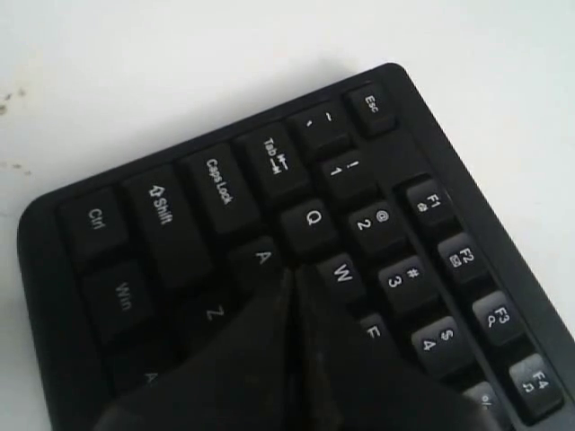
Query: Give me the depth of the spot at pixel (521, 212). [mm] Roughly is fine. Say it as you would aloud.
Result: one hundred sixty-one millimetres
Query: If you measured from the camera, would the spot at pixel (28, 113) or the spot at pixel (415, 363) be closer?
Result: the spot at pixel (415, 363)
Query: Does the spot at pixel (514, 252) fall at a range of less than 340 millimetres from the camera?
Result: yes
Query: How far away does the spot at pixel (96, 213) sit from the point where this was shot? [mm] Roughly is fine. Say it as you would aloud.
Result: one hundred thirty-four millimetres
